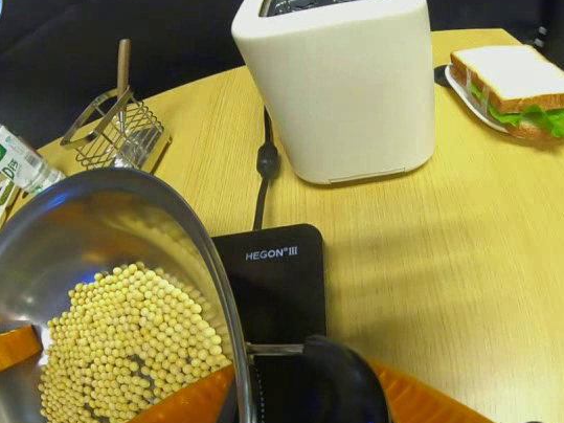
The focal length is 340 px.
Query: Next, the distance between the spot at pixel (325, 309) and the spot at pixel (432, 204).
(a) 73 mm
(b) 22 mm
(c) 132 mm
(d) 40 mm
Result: c
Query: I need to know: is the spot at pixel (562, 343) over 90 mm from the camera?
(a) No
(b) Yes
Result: b
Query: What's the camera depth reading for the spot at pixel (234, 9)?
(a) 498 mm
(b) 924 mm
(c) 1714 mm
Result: a
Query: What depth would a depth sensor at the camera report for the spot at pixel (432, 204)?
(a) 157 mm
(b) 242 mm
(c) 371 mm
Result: b
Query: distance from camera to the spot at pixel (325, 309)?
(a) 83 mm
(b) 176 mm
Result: b
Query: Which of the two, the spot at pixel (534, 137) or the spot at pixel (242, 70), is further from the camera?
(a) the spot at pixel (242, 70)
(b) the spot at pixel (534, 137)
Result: a
